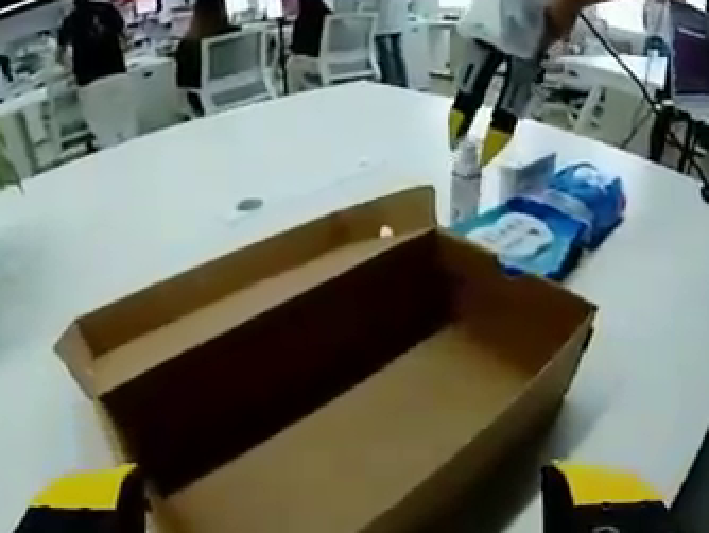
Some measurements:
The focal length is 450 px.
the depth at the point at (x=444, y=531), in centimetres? 24 centimetres from the camera.
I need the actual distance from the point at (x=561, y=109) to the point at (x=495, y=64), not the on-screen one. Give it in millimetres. I get 3743 millimetres.
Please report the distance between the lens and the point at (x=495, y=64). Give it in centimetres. Somewhere near 42 centimetres.
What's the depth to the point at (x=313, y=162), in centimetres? That's 75 centimetres.
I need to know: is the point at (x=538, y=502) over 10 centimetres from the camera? yes
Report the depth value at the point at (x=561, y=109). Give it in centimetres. The depth is 353 centimetres.
